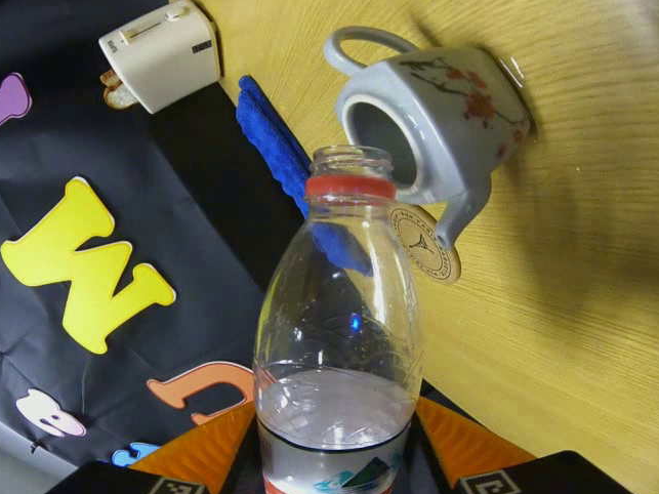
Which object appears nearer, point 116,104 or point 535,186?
point 535,186

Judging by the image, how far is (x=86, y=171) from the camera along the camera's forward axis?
503mm

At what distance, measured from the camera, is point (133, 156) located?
1.739 feet

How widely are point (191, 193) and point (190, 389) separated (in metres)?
0.503

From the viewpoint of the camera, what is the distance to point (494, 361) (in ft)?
1.074

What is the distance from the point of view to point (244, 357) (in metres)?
0.661

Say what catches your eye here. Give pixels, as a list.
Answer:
- clear glossy plastic bottle (338, 343)
- glazed ceramic teapot (446, 123)
- matt wood-grain bench (634, 199)

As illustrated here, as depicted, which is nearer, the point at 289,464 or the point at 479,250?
the point at 289,464

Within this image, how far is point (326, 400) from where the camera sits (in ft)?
0.285

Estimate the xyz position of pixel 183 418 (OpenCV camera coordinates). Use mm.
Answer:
(-373, 484, 662)

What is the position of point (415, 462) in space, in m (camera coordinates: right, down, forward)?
(0.030, 0.084, 0.087)

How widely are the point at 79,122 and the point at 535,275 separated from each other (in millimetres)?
770

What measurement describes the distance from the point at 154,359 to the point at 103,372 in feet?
0.525

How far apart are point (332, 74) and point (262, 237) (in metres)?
0.428

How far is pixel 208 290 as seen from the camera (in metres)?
0.619

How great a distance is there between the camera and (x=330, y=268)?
94 millimetres

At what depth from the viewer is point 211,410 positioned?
674mm

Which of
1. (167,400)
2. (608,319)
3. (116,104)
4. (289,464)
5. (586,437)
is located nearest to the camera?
(289,464)
